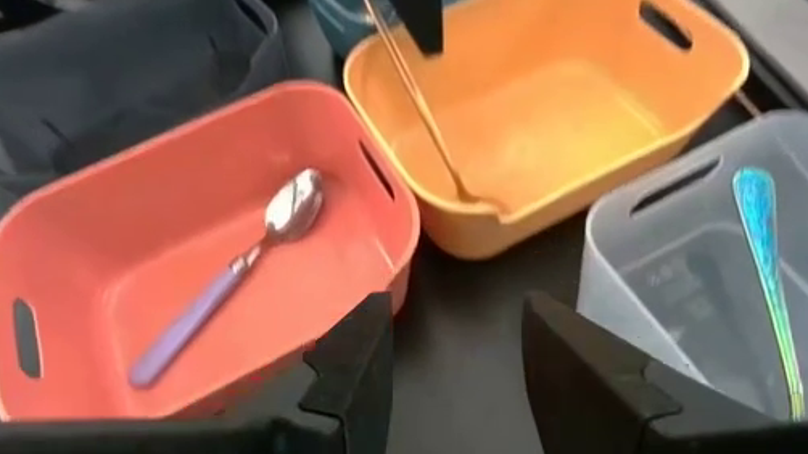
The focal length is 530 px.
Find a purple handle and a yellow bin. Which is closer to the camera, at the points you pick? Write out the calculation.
Purple handle: pixel (156, 359), depth ~ 30.1 cm
Yellow bin: pixel (589, 66), depth ~ 39.3 cm
Comparison: 30.1 < 39.3
Answer: purple handle
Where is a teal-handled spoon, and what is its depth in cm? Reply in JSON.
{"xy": [754, 182], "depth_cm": 27.6}
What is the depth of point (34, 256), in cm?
28.6
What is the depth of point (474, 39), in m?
0.359
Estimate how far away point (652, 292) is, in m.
0.298
